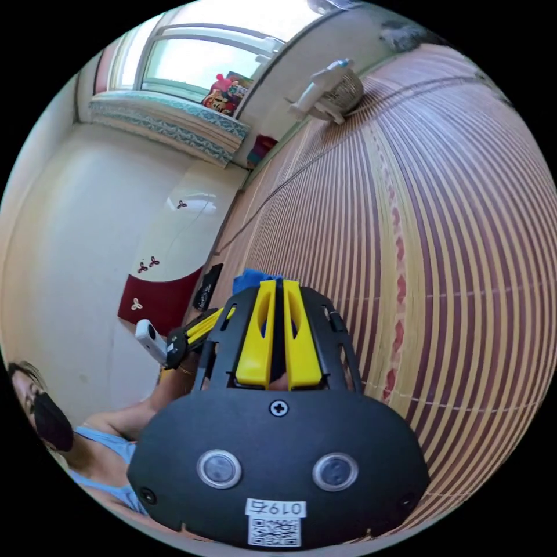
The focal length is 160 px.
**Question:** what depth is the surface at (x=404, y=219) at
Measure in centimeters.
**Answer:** 14.4

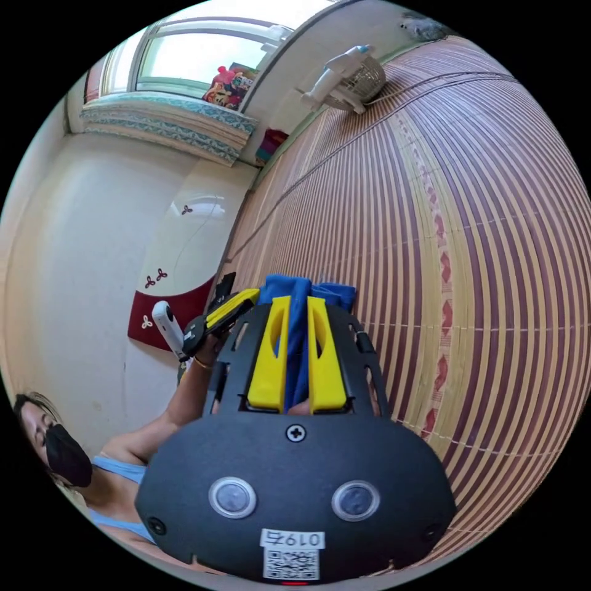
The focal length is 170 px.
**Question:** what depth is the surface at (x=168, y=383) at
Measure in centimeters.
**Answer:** 111.2

